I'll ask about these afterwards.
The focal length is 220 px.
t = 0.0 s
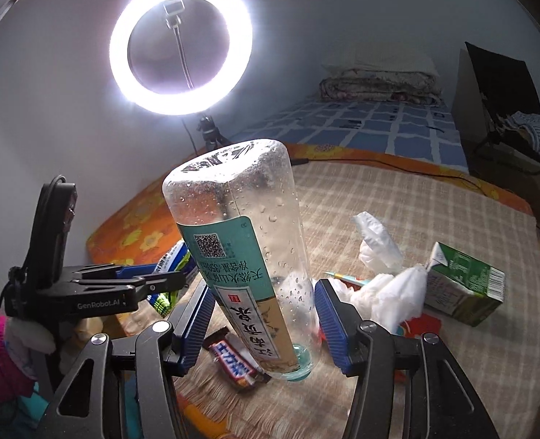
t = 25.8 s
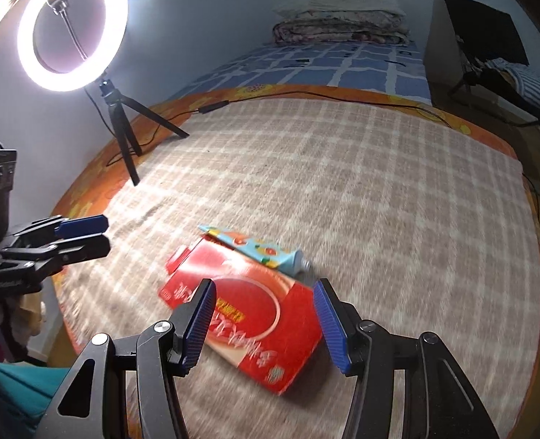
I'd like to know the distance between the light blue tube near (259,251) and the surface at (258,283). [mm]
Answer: 28
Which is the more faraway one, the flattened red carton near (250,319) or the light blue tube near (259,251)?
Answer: light blue tube
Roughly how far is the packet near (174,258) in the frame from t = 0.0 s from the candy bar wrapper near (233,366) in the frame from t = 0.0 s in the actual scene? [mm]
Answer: 130
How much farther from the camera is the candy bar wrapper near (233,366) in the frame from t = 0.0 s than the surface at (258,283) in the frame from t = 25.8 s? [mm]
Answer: 39
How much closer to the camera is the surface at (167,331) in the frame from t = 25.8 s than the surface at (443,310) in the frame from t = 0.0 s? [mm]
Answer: 117
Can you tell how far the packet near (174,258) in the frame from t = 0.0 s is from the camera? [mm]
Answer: 212
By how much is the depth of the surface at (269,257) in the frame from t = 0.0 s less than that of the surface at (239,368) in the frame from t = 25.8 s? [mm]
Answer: 44
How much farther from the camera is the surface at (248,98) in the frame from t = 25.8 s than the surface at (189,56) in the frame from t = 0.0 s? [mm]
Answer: 137
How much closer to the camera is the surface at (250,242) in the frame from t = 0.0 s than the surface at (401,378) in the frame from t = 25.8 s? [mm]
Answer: 35
